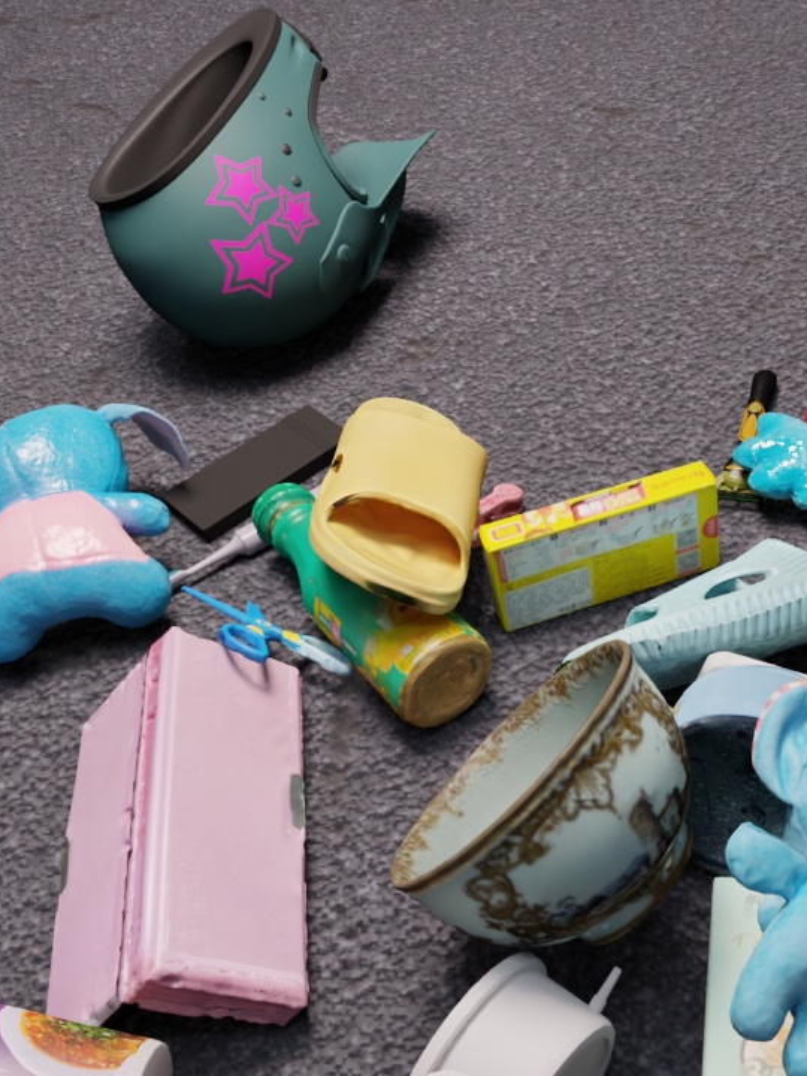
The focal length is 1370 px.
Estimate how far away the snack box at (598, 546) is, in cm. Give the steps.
Edge pixels: (488, 579), (718, 510)
Real size across the line of sight ≈ 15.4 cm
Size in the image = √((718 - 488)² + (579 - 510)²) = 240 px
Distance = focal length × real size / size in the image = 1370 × 15.4 / 240 = 87.9 cm
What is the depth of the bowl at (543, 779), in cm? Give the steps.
Edge pixels: (660, 692), (434, 917)
Real size across the line of sight ≈ 15.3 cm
Size in the image = √((660 - 434)² + (917 - 692)²) = 319 px
Distance = focal length × real size / size in the image = 1370 × 15.3 / 319 = 65.7 cm
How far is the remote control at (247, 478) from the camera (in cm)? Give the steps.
Edge pixels: (181, 519), (336, 423)
Real size across the line of sight ≈ 13.3 cm
Size in the image = √((336 - 181)² + (519 - 423)²) = 182 px
Distance = focal length × real size / size in the image = 1370 × 13.3 / 182 = 100.1 cm
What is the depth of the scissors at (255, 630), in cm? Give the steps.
Edge pixels: (180, 590), (349, 674)
Real size across the line of sight ≈ 11.8 cm
Size in the image = √((349 - 180)² + (674 - 590)²) = 189 px
Distance = focal length × real size / size in the image = 1370 × 11.8 / 189 = 85.5 cm
